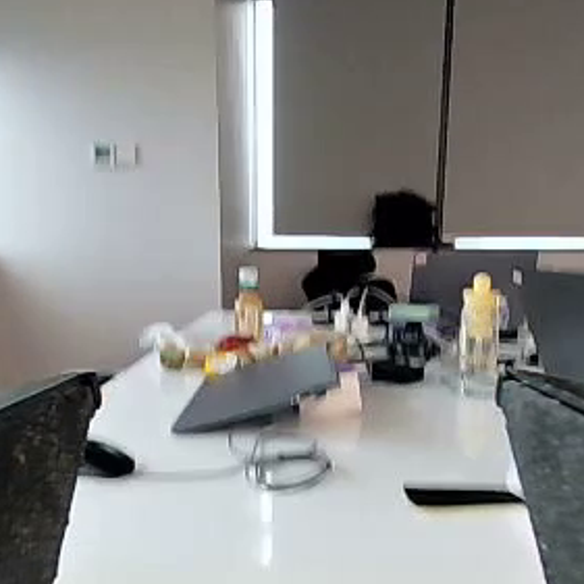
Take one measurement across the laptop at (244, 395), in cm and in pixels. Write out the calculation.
True span ≈ 23.2 cm
Opposite edges: (179, 415), (335, 370)
Apparent span = √((335 − 179)² + (415 − 370)²) = 162 px
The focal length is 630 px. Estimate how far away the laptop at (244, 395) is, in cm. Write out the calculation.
Depth = focal length × true span / apparent span = 630 × 23.2 / 162 = 90.2 cm
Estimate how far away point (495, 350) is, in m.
1.258
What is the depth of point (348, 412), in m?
0.935
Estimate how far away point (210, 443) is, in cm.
80.3
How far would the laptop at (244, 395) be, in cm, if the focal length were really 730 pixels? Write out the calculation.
Depth = focal length × true span / apparent span = 730 × 23.2 / 162 = 104.5 cm
